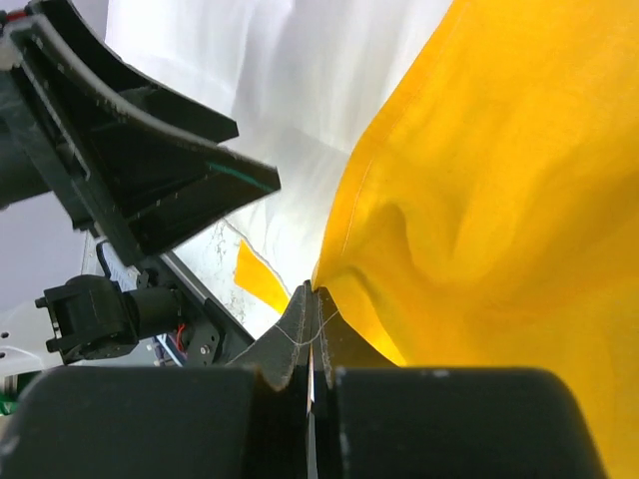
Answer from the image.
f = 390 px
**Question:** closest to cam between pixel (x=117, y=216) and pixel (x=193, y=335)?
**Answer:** pixel (x=117, y=216)

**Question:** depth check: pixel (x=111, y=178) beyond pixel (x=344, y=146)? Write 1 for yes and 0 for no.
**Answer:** 0

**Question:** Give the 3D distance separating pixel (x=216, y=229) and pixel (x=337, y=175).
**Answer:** approx. 187 mm

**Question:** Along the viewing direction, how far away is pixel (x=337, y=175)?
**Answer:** approx. 335 mm

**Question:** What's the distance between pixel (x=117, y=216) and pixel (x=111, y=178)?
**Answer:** approx. 16 mm

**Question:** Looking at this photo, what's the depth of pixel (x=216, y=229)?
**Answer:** approx. 456 mm

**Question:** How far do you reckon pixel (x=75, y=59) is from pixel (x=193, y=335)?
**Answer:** approx. 394 mm

